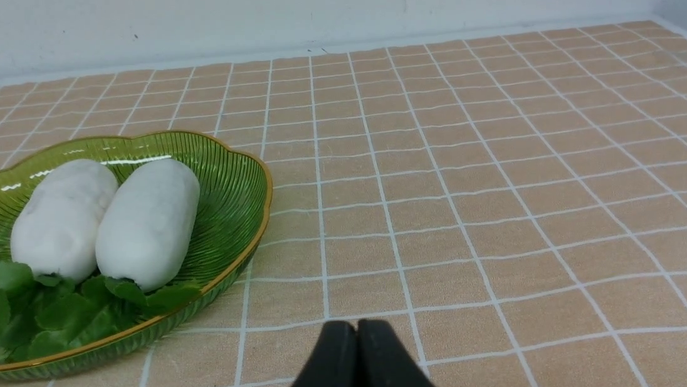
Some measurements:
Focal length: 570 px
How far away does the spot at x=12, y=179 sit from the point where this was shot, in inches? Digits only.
17.4

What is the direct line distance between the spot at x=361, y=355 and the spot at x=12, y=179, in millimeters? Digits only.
434

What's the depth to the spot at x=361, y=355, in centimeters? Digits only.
9.8

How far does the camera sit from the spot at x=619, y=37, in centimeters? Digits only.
71.4

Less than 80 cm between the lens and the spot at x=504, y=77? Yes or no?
yes

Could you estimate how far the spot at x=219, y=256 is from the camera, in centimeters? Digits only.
38.7

